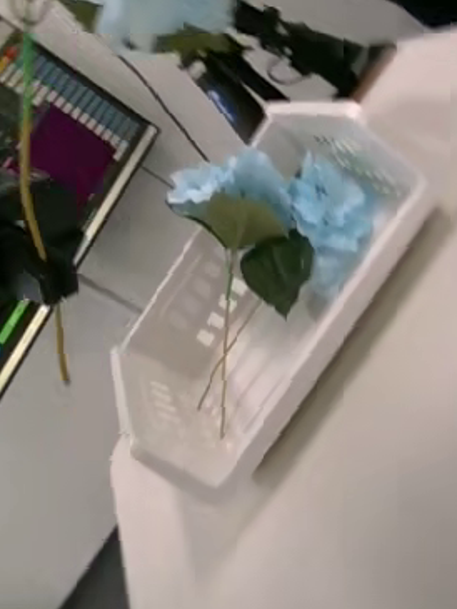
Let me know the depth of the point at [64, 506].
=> ~2.65 m
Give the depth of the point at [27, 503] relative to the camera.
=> ~2.59 m
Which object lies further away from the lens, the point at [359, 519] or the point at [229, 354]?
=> The point at [229, 354]
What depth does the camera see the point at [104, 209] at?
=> ~2.12 m
